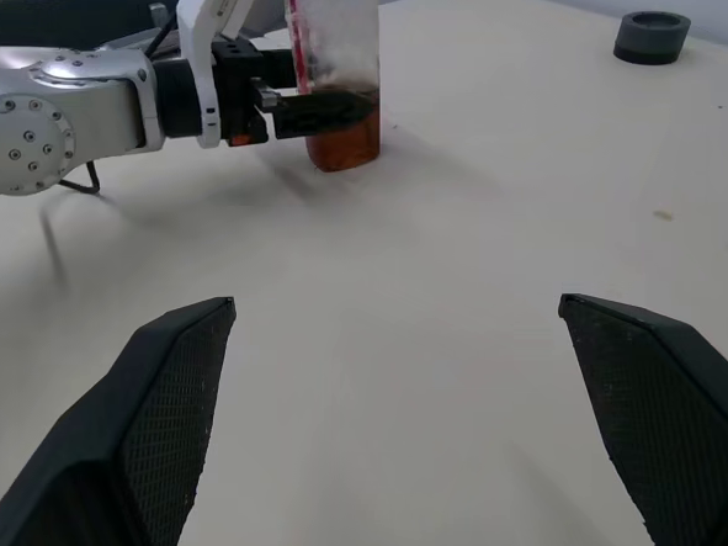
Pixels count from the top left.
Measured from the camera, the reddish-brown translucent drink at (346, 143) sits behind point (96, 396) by 313 mm.
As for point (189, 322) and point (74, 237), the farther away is point (74, 237).
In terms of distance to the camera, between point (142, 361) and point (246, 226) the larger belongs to point (246, 226).
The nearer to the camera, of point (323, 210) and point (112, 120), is point (112, 120).
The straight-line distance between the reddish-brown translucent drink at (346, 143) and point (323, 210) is 57 mm.
